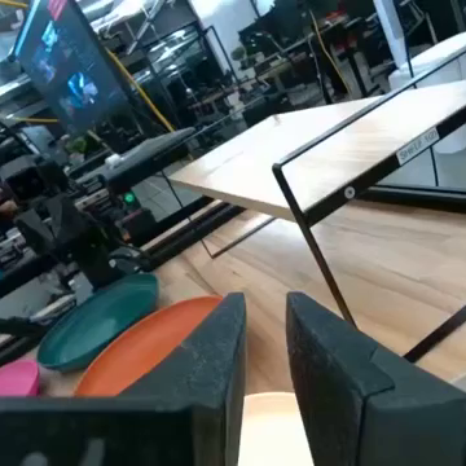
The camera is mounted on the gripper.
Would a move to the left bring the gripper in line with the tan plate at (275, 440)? No.
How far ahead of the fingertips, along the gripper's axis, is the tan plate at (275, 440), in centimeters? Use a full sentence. Looking down the gripper's axis, the fingertips are behind the tan plate at (275, 440) by 13.4 centimeters.
